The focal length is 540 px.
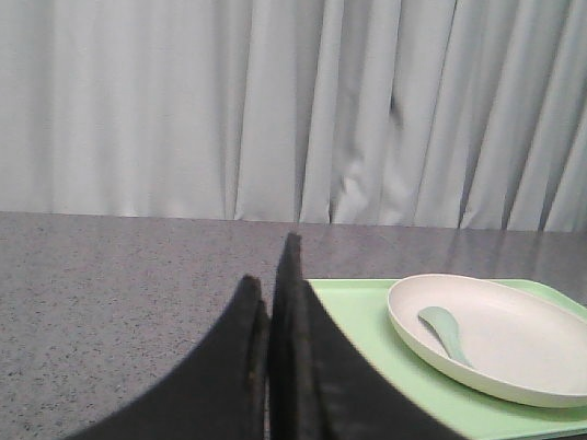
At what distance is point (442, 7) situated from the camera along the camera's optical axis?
2.747 ft

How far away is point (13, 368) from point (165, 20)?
486 millimetres

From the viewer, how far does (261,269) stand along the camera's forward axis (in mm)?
676

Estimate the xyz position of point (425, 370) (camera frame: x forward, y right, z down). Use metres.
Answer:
(0.508, 0.121, 0.138)

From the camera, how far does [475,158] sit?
973mm

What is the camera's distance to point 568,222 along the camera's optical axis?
3.485 feet

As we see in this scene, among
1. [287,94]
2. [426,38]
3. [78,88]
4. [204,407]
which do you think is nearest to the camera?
[204,407]

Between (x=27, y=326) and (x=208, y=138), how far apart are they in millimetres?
395

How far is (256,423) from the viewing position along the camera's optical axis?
7.9cm

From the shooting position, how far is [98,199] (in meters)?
0.771

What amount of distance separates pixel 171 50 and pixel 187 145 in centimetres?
13.5

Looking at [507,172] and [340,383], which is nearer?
[340,383]

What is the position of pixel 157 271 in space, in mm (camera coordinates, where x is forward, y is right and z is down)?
(623, -158, 60)

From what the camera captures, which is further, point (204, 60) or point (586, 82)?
point (586, 82)

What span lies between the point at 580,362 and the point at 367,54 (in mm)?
515

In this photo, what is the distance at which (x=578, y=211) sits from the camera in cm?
106.2

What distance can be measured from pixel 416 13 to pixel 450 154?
0.249 meters

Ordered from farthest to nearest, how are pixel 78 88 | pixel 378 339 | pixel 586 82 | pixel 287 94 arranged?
pixel 586 82
pixel 287 94
pixel 78 88
pixel 378 339

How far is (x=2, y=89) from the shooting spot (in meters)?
0.677

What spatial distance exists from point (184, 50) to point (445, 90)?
43.0 cm

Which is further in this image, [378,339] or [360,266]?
[360,266]

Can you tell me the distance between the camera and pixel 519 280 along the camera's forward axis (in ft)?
2.463

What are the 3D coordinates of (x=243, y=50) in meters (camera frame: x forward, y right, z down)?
(0.769, -0.072, -0.246)
